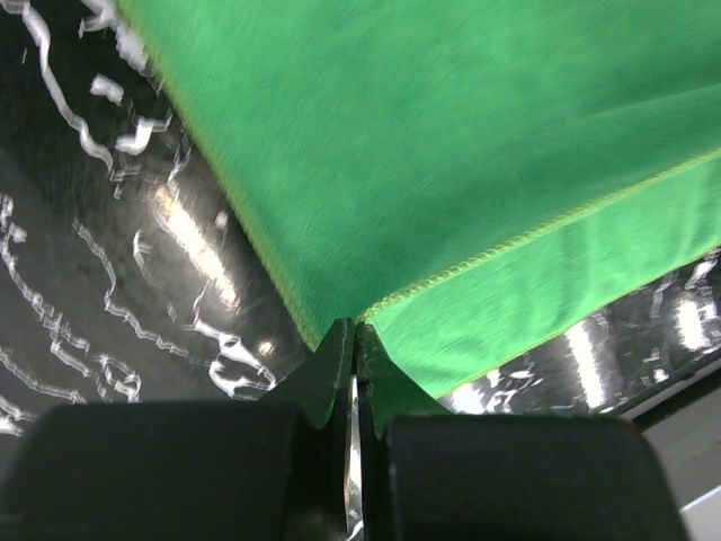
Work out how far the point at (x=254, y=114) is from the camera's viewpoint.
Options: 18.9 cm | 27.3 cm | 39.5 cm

18.9 cm

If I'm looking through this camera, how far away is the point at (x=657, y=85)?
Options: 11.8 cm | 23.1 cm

23.1 cm

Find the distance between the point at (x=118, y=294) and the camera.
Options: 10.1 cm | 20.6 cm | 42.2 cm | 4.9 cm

20.6 cm

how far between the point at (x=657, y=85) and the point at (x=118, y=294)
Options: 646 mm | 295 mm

295 mm

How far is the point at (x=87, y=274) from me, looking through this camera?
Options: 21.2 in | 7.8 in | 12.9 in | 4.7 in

7.8 in

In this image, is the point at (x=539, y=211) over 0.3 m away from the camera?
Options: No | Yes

No

